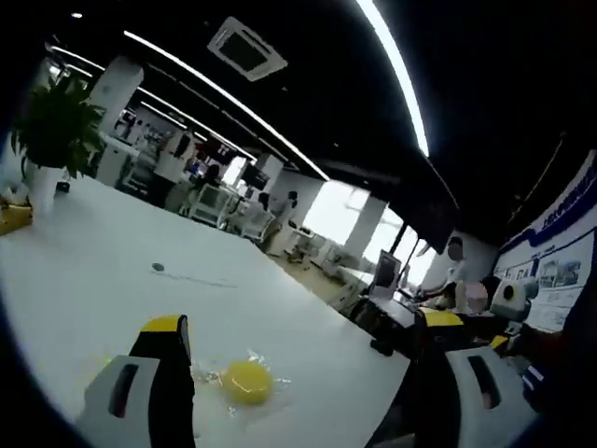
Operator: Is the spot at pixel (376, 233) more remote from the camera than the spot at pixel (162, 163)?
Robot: yes
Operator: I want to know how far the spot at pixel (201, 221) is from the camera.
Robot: 8.2 feet
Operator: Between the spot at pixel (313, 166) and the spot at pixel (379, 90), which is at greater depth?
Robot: the spot at pixel (313, 166)
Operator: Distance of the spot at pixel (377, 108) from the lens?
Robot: 7.5 feet
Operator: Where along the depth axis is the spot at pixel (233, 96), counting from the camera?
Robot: 10.6 feet
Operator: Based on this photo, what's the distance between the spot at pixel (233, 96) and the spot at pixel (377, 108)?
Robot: 9.2 feet
